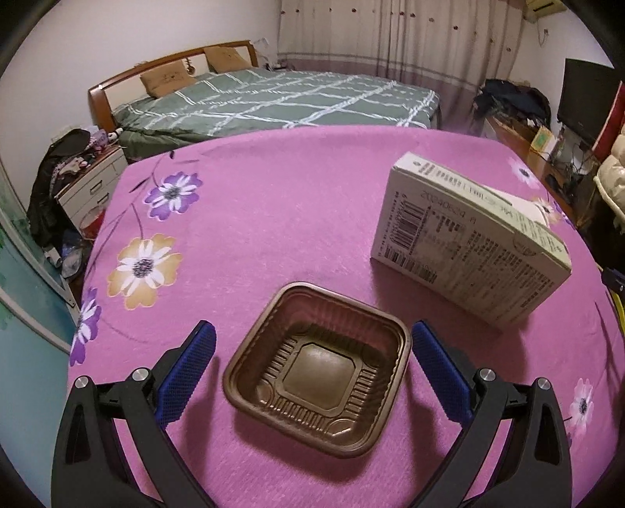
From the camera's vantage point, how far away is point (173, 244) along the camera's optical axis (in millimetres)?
172

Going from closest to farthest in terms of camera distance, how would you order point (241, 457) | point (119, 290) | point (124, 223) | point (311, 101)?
point (241, 457)
point (119, 290)
point (124, 223)
point (311, 101)

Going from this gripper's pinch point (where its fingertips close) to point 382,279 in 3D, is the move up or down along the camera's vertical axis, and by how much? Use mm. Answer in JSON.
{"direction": "up", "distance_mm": 21}

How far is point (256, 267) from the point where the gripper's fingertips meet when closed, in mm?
54

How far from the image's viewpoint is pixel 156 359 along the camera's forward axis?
0.380ft

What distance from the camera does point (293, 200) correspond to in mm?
198

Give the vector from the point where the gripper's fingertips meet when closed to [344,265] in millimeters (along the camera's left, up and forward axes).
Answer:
(-23, 30, 29)

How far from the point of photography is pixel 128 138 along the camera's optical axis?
1.147m

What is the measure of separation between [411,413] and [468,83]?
3.123 m

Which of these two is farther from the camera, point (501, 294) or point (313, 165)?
point (313, 165)

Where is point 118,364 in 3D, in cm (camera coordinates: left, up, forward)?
(12.7, -7.0, 10.9)

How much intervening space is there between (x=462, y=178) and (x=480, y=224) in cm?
3.0

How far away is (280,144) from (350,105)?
99.6 cm

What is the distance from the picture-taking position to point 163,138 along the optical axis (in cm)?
98.6

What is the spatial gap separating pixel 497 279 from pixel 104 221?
347 millimetres

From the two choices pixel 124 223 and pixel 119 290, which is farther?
pixel 124 223

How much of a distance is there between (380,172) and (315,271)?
0.441 ft

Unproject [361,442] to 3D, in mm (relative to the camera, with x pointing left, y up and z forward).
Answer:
(-21, -74, 74)

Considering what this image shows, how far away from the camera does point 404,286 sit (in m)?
0.149

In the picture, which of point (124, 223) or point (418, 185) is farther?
point (124, 223)

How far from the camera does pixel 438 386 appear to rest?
0.076m

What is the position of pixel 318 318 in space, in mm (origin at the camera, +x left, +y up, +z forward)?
(-5, -32, 126)

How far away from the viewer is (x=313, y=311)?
0.406 feet

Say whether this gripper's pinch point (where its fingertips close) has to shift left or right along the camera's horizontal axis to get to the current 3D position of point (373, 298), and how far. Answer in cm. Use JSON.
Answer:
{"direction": "right", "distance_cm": 3.9}

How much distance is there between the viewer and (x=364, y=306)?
4.36 inches

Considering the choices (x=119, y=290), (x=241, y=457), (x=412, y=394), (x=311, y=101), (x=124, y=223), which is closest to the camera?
(x=241, y=457)

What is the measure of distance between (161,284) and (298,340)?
107 mm
